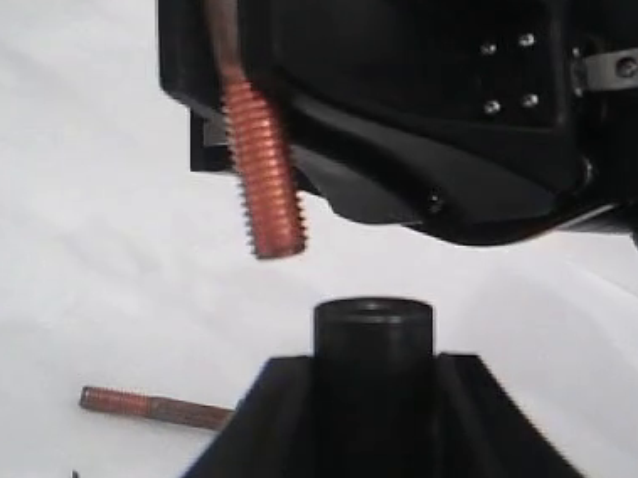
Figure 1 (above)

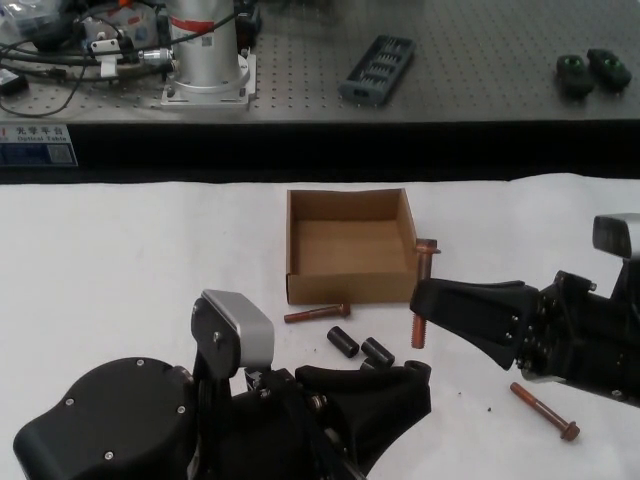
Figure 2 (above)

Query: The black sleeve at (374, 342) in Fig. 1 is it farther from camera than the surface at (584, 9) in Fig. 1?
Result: no
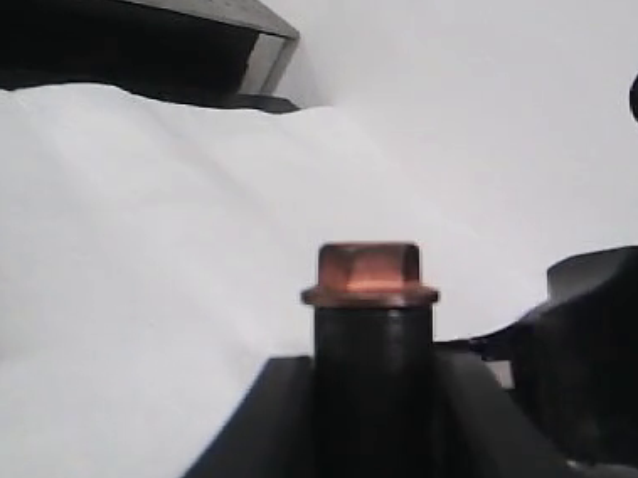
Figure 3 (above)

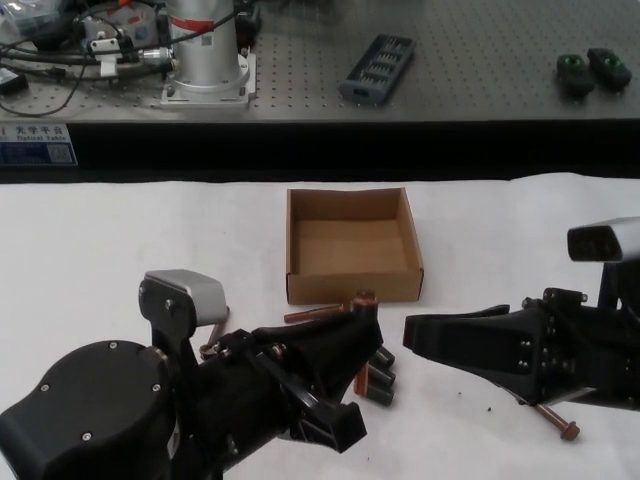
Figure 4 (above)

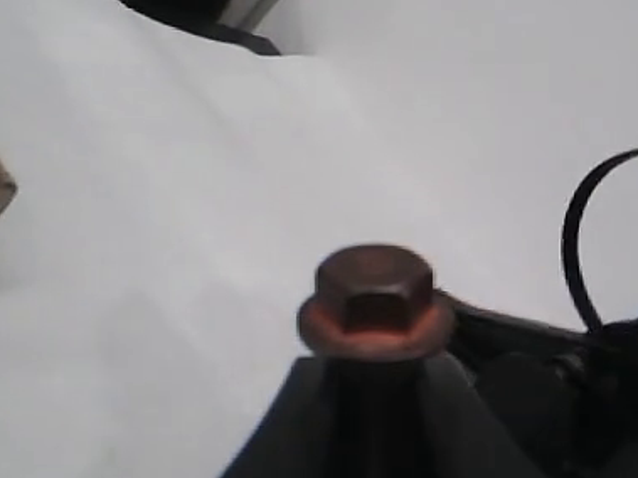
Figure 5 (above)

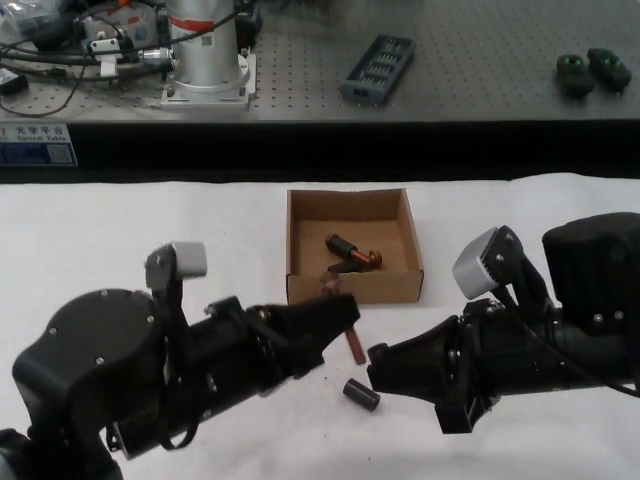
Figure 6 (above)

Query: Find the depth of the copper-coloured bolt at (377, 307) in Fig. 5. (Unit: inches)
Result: Somewhere near 3.9 in.
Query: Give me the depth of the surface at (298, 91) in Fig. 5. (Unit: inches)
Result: 29.6 in.
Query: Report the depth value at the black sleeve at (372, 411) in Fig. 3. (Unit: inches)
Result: Looks like 4.2 in.
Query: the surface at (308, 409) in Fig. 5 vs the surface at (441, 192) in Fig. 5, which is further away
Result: It would be the surface at (441, 192) in Fig. 5.
